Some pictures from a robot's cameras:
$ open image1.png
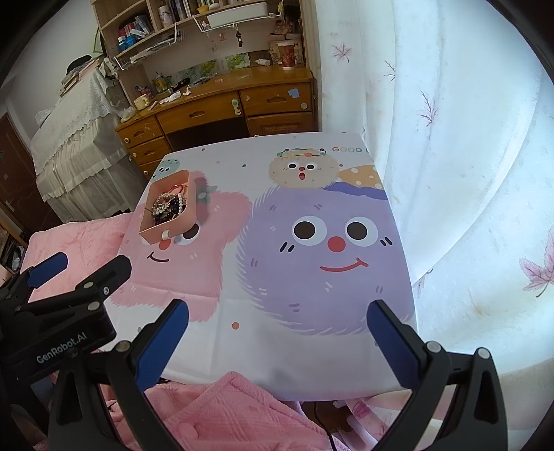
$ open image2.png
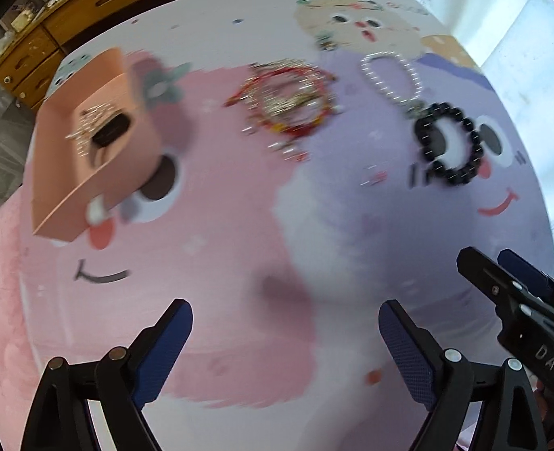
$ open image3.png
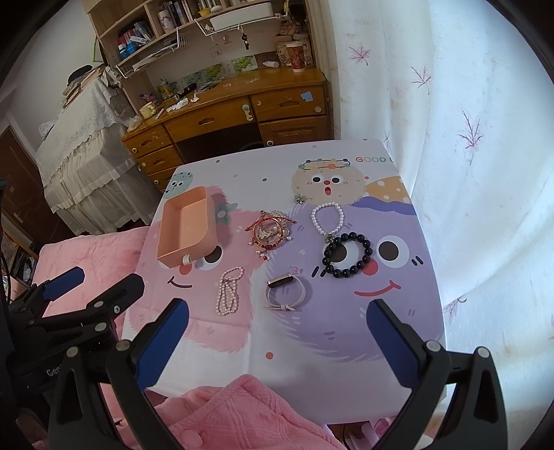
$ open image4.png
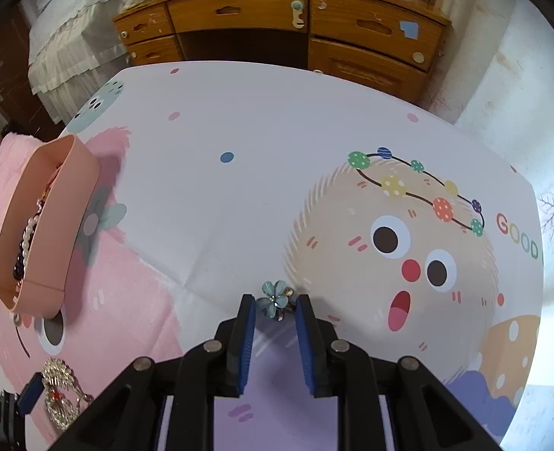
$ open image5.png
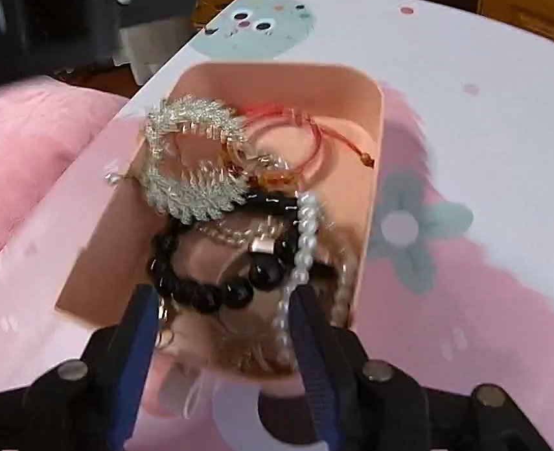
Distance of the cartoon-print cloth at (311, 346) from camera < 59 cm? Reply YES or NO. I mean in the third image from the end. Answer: YES
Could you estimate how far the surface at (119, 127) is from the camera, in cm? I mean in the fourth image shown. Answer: Its depth is about 20.7 cm.
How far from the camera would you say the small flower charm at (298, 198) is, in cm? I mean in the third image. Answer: About 45.9 cm from the camera.
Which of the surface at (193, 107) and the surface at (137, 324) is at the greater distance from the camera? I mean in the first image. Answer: The surface at (193, 107).
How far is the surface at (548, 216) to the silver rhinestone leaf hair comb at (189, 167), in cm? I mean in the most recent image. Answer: Somewhere around 22.3 cm.
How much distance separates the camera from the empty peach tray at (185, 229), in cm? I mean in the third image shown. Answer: Looks like 48.4 cm.
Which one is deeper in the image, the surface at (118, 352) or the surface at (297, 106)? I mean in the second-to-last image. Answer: The more distant is the surface at (297, 106).
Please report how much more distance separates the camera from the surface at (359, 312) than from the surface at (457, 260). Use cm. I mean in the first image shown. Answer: The gap is 12.5 cm.
